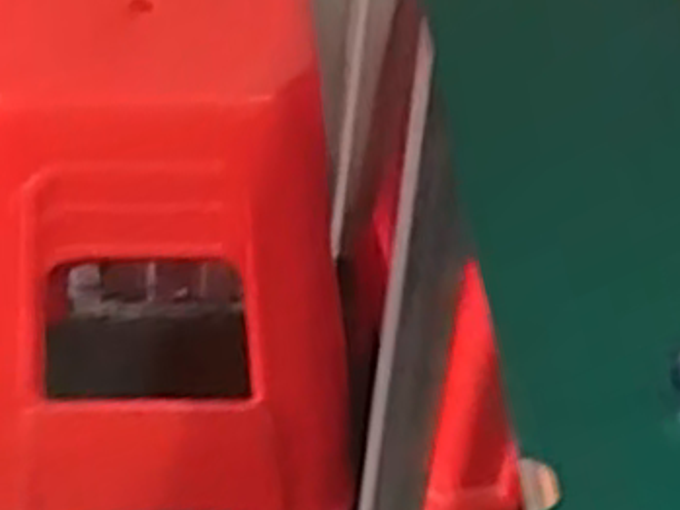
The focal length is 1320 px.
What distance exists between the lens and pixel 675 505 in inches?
16.24

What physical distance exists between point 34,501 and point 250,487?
0.692ft

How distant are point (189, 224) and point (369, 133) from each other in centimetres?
40.6

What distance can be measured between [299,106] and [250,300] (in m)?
0.192

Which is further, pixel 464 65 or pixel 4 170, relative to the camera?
pixel 4 170

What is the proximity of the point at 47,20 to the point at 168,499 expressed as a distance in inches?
18.21

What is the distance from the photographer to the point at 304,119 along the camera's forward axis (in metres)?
0.979

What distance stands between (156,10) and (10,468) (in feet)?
1.489

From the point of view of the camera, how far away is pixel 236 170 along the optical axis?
39.47 inches

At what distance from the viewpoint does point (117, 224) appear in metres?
1.068

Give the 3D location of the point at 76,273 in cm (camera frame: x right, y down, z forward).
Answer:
(-31.6, 2.2, 156.8)

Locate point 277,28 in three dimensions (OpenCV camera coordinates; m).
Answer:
(-0.048, -0.170, 0.996)

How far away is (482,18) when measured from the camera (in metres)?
0.723

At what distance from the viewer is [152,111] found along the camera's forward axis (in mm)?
1032

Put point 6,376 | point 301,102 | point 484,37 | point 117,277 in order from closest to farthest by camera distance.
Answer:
point 484,37
point 301,102
point 6,376
point 117,277

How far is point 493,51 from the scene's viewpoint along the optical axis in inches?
28.55

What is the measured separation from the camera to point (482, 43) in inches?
28.45

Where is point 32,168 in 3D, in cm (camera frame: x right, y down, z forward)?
(-24.3, -6.9, 102.8)

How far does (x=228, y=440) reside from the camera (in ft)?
3.870

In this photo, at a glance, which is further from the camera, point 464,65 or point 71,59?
point 71,59

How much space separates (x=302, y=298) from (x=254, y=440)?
0.165 m

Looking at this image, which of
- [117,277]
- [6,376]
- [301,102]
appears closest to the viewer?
[301,102]
